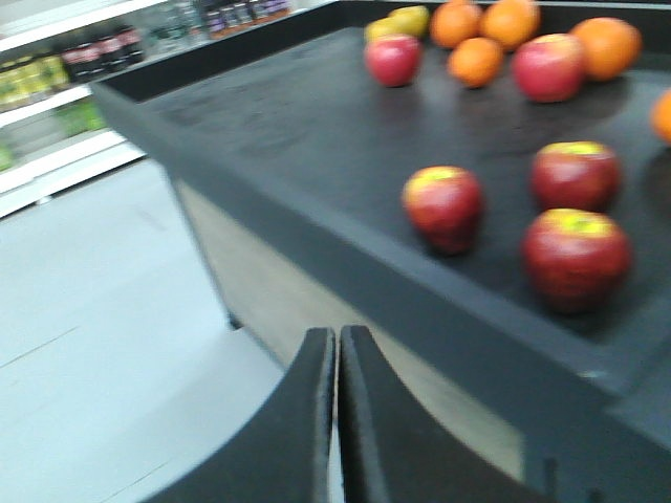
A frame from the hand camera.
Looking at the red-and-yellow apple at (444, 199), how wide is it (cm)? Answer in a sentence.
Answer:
The estimated width of the red-and-yellow apple at (444, 199) is 7.1 centimetres.
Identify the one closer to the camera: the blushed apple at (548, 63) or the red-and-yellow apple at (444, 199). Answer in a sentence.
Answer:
Between the blushed apple at (548, 63) and the red-and-yellow apple at (444, 199), the one more in the foreground is the red-and-yellow apple.
